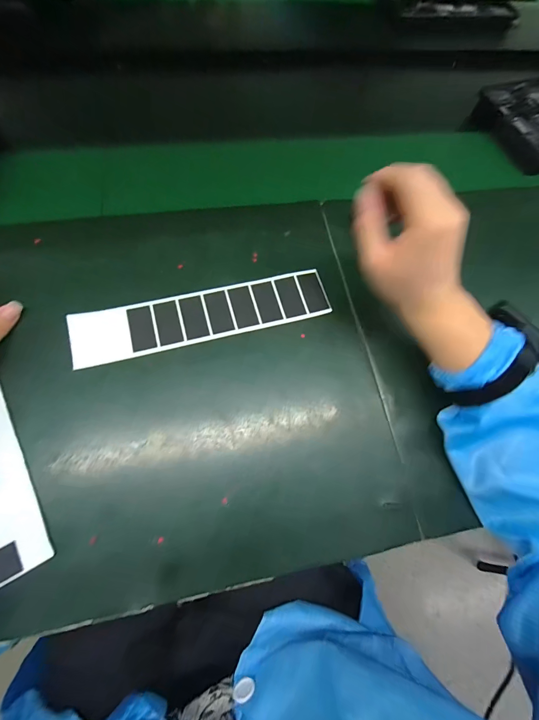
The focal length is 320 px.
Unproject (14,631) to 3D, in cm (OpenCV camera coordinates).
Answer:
(-19.2, 20.3, 23.7)

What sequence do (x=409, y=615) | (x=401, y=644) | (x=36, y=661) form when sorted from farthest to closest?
(x=409, y=615), (x=36, y=661), (x=401, y=644)

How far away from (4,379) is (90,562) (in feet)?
0.605

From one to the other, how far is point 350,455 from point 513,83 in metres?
0.660

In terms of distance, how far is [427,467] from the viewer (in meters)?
0.299

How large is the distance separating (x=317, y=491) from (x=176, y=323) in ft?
0.714

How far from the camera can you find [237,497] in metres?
0.282

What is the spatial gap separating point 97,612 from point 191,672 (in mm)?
181

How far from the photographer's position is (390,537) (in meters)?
0.284

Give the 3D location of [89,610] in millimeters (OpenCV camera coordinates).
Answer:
(-140, 195, 246)

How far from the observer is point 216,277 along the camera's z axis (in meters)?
0.356

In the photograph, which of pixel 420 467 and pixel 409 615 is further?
pixel 409 615

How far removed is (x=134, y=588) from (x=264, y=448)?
150mm

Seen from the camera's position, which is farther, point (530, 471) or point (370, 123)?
point (370, 123)

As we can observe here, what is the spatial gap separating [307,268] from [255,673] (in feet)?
1.352

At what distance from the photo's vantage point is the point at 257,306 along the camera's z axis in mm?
345

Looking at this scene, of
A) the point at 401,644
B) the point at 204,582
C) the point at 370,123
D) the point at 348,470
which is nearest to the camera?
the point at 204,582

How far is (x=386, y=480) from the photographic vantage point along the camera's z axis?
0.297m

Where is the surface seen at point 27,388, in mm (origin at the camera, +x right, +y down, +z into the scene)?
(-225, 27, 294)

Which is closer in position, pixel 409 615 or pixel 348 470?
pixel 348 470

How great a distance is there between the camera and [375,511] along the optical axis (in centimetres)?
28.9

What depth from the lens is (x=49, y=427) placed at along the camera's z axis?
0.929ft

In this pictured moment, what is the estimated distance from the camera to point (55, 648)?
0.379 m
